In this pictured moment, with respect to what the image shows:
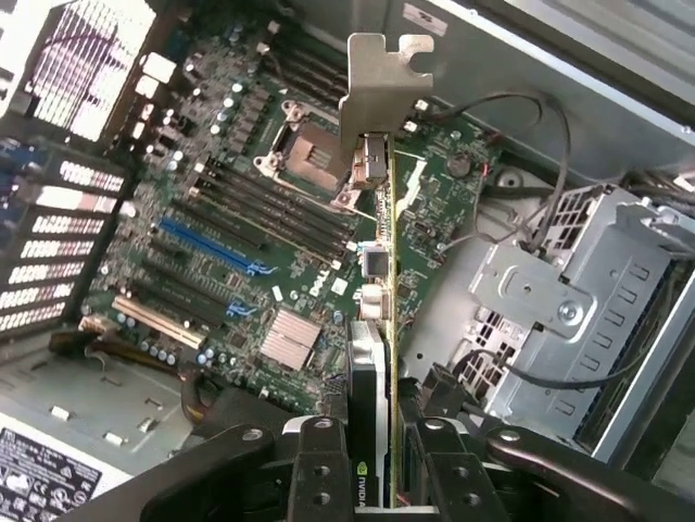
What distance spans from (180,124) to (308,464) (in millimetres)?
358

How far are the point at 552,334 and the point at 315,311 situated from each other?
0.646ft

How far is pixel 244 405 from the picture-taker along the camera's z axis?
0.351m

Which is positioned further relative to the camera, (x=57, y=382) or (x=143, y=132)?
(x=143, y=132)

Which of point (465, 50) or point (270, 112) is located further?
point (270, 112)

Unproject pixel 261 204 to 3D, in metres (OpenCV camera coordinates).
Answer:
(-0.077, -0.055, 0.385)

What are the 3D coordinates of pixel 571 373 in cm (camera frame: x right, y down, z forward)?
(16.8, 8.0, 31.5)

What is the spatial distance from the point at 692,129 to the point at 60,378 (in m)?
0.443

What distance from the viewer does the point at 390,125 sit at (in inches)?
5.21

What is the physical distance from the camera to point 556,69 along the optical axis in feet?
0.778

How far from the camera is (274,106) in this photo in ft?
1.251

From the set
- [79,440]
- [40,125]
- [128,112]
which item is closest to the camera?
[79,440]

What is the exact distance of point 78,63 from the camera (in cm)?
28.8

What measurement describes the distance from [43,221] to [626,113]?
1.281ft

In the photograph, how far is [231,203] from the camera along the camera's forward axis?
38.5 centimetres

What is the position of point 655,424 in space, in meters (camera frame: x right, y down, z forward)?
(0.184, 0.094, 0.251)

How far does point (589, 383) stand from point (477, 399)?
0.082 metres

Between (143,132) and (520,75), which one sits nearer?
(520,75)

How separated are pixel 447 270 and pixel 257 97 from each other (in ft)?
0.766

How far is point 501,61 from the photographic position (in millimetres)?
273

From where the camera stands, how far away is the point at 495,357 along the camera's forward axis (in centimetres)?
32.9

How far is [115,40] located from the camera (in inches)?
12.25

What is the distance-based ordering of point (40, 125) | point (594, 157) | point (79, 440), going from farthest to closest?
point (594, 157) > point (40, 125) > point (79, 440)
